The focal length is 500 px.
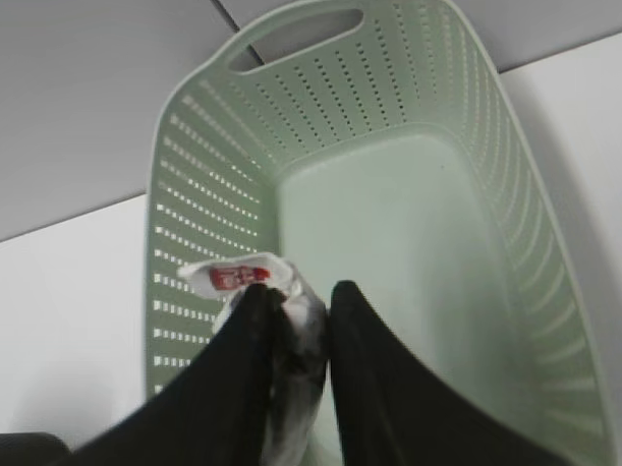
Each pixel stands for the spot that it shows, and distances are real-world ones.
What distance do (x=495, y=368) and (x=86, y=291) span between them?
0.826 feet

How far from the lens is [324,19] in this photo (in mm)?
226

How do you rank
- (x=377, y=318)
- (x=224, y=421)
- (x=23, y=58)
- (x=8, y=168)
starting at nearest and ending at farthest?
(x=224, y=421)
(x=377, y=318)
(x=23, y=58)
(x=8, y=168)

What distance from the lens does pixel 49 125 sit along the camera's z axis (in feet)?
0.87

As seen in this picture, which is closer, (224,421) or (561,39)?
(224,421)

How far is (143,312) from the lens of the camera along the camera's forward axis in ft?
0.65

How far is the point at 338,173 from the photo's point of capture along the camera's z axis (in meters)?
0.29

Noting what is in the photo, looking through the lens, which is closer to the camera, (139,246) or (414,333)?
(414,333)

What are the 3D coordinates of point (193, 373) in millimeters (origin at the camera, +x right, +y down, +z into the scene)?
(-19, 23, 81)

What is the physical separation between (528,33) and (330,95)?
0.338ft

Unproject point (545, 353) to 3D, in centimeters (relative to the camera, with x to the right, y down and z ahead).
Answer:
(9.2, 4.7, 20.0)

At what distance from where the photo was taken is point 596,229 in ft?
0.75

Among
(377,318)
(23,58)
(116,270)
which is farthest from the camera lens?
(116,270)

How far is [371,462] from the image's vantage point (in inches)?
2.73

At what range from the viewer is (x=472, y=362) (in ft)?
0.76

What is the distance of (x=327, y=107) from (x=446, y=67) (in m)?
0.06

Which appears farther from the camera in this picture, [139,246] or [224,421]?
[139,246]

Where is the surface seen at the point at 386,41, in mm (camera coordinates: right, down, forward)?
(35, -89, 231)

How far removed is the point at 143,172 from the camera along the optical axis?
1.043 ft

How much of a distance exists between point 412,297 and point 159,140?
0.467ft

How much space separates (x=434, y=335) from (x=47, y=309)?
0.831ft

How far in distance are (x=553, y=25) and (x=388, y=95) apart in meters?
0.09

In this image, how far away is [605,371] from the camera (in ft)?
0.69
